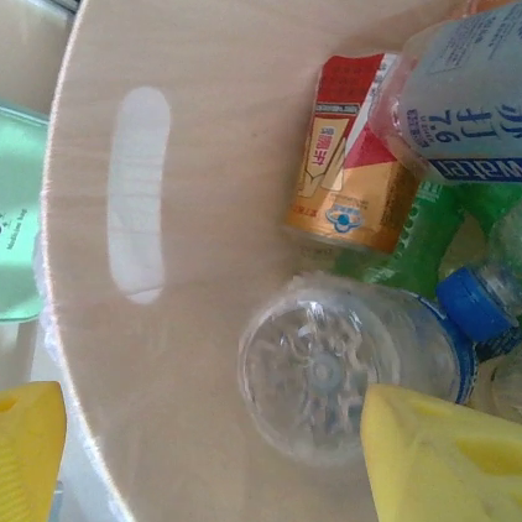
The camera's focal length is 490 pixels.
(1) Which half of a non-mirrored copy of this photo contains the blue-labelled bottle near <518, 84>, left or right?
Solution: right
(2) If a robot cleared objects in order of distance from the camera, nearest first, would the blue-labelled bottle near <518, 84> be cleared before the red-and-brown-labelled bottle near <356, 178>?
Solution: yes
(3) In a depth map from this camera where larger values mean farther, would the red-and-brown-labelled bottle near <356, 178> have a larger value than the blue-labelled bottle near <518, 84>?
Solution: yes
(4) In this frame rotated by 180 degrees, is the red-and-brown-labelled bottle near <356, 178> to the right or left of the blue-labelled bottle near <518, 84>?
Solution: right
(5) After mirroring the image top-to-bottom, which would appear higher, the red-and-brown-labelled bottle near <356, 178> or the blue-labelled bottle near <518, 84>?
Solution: the red-and-brown-labelled bottle
